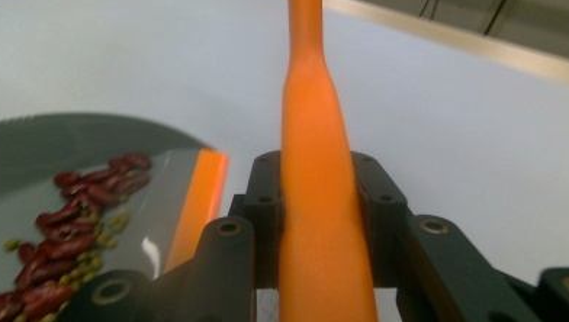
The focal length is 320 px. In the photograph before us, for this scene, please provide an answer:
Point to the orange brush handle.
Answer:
(322, 203)

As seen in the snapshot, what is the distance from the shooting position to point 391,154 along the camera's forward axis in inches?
7.87

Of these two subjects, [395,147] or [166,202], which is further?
[395,147]

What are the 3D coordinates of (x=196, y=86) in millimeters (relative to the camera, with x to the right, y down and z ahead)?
(-68, -58, 242)

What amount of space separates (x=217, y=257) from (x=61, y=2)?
1.318 feet

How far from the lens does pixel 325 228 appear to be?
0.254 ft

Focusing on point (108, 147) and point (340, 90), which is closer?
point (108, 147)

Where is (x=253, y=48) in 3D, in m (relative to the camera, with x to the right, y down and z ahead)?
(-0.028, -0.102, 0.285)

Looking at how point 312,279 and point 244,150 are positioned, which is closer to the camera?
point 312,279

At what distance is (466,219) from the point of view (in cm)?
16.9

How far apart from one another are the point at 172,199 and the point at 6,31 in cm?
26.6

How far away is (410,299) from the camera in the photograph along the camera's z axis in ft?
0.226

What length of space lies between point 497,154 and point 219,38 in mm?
246

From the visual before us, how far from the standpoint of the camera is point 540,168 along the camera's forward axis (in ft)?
0.647

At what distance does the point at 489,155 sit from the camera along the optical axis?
203mm

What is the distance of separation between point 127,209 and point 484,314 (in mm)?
163

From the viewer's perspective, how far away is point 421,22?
0.384 m

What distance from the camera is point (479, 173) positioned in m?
0.192
